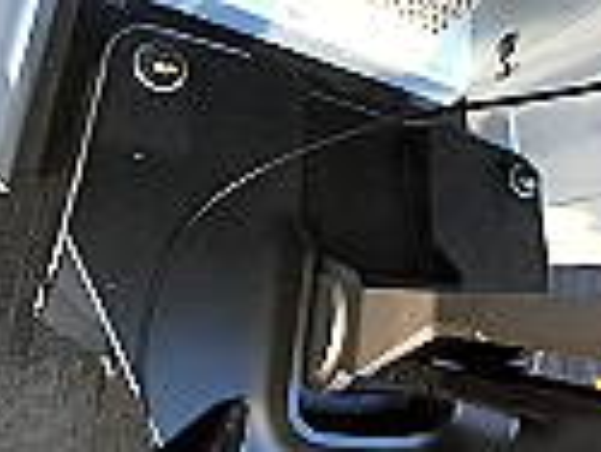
I'd like the distance from the camera to the spot at pixel (439, 314). No need to be exact. Say it as you would aloud. Answer: three hundred eight millimetres
Does the spot at pixel (127, 358) appear deeper in the image than the spot at pixel (165, 93)? True or false? Answer: false
Which is further off, the spot at pixel (468, 305) or the spot at pixel (271, 324)? Answer: the spot at pixel (271, 324)
